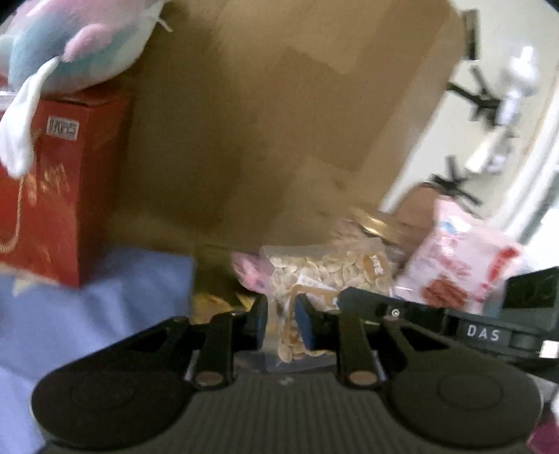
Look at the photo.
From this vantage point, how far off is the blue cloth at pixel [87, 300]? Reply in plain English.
The distance between the camera and the blue cloth at pixel [87, 300] comes out to 20.2 cm.
